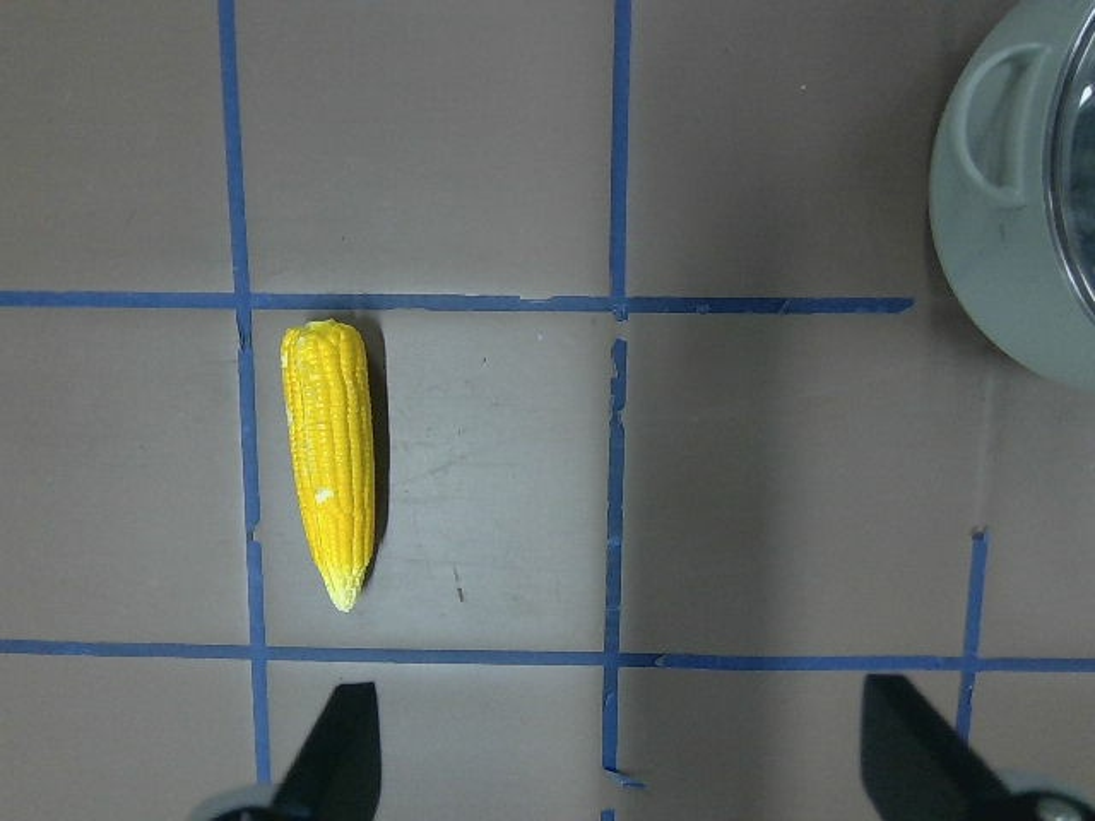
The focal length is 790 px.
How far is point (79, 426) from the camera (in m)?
0.513
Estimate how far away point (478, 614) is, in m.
0.530
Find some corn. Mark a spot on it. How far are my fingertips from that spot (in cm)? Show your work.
Where the fingertips would meet: pixel (613, 697), depth ≈ 16.0 cm
Corn: pixel (331, 459), depth ≈ 47.7 cm
Forward = object depth − fingertip depth = 47.7 − 16.0 = 31.7 cm
Right of the fingertips ≈ -14.7 cm
Down from the fingertips ≈ -2.8 cm
Total distance = √(forward² + right² + down²) = √(31.7² + (-14.7)² + (-2.8)²) = 35.1 cm
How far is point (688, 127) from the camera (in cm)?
47.7
